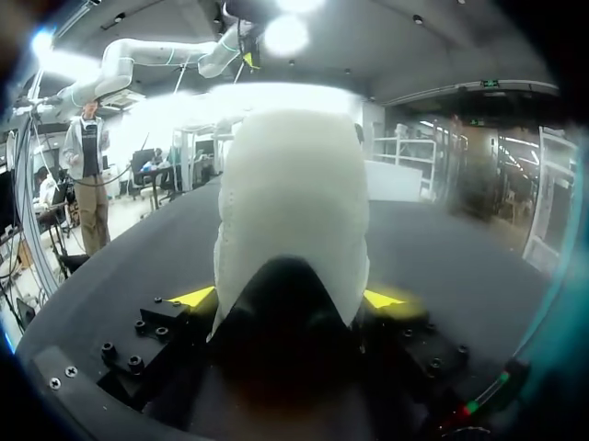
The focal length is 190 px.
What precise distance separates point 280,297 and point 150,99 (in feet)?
17.76

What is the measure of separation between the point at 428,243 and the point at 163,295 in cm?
32.0

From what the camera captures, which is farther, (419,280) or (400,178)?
(400,178)

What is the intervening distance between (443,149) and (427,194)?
0.88 meters

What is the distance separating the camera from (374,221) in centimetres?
30.5

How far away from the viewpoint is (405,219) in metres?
0.33

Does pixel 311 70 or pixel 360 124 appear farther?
pixel 360 124

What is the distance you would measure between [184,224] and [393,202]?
468mm

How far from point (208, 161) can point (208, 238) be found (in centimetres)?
418.8

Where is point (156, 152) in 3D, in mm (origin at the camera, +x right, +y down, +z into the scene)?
(-2723, -1451, 3163)

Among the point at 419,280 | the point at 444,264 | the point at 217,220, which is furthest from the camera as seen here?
the point at 217,220

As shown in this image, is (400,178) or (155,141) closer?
(400,178)

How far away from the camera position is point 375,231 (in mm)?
263

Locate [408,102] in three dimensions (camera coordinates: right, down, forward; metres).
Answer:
(2.899, -2.922, 3.362)

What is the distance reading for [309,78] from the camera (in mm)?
3610

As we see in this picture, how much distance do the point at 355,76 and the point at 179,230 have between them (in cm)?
520.5

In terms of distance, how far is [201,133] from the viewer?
5.821ft

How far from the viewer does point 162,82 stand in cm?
297.0

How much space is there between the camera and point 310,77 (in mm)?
3602

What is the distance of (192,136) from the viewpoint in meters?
1.84

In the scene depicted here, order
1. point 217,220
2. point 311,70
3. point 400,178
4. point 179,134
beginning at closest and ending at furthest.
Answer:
point 217,220 < point 400,178 < point 179,134 < point 311,70

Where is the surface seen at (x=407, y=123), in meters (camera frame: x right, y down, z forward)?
(3.082, -2.582, 3.864)

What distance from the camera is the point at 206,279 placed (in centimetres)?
15.1
